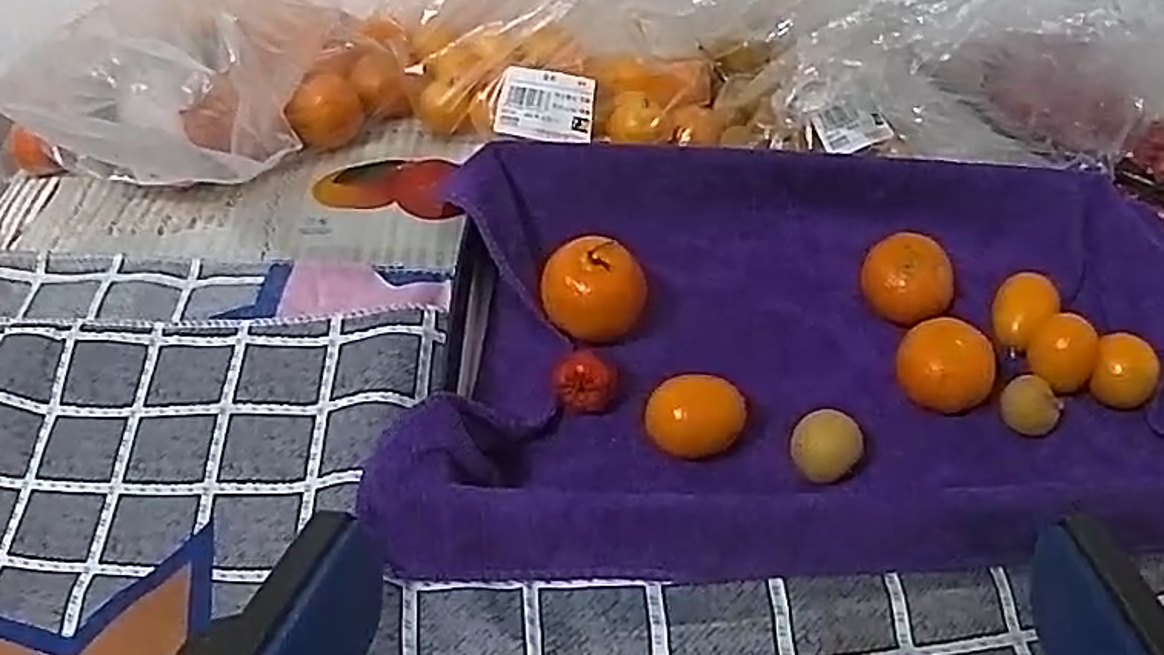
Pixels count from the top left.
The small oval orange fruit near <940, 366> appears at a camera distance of 36.8 cm.
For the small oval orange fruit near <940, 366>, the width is 4.1 cm.
